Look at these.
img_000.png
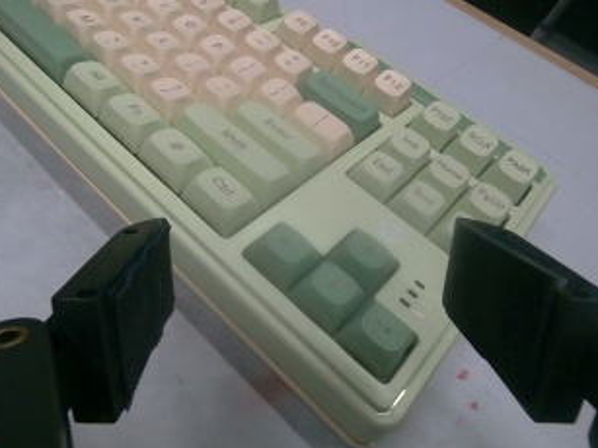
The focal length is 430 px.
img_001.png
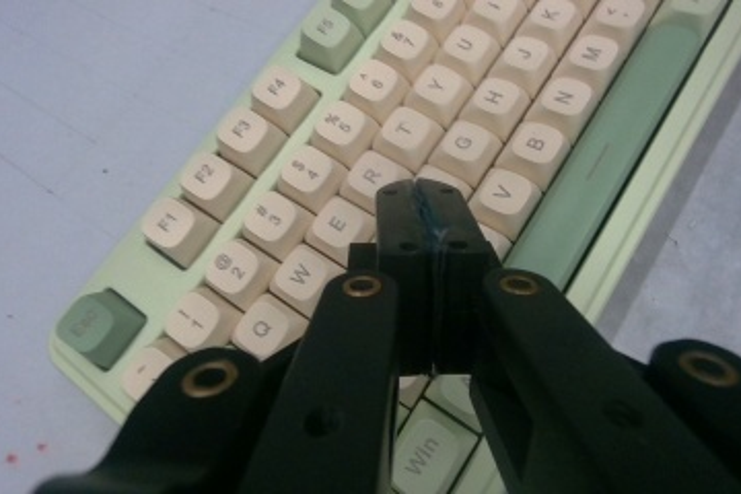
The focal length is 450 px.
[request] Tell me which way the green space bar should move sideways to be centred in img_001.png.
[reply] left
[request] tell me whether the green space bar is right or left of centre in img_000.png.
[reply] left
